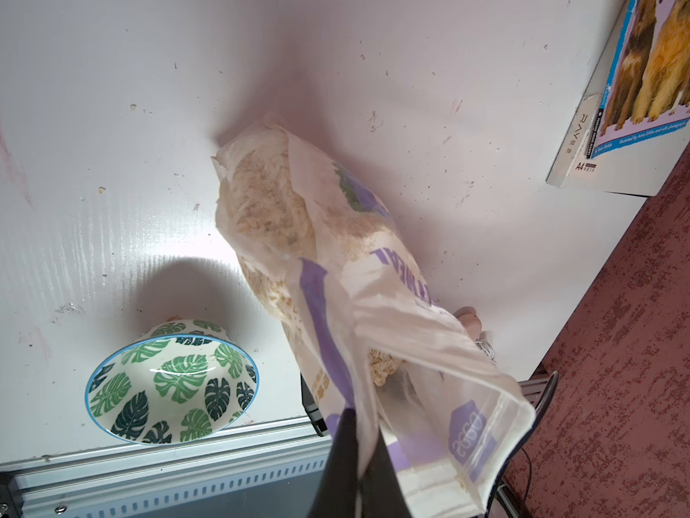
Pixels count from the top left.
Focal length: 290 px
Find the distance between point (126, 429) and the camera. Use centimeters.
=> 25cm.
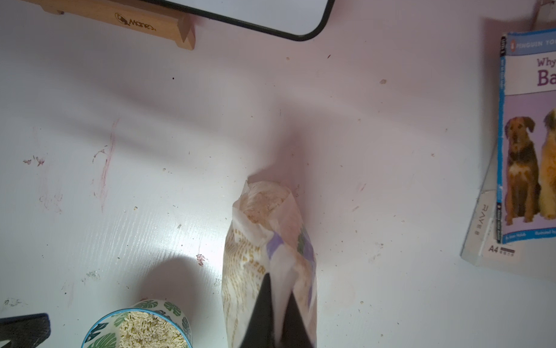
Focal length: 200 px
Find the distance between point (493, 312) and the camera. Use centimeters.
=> 30cm.
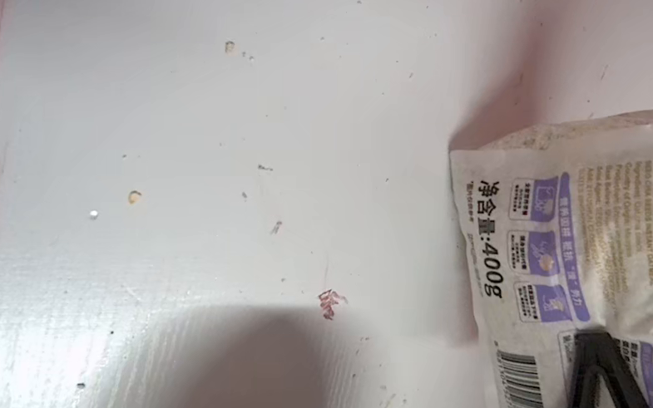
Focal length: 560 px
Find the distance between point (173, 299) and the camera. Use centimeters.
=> 22cm.
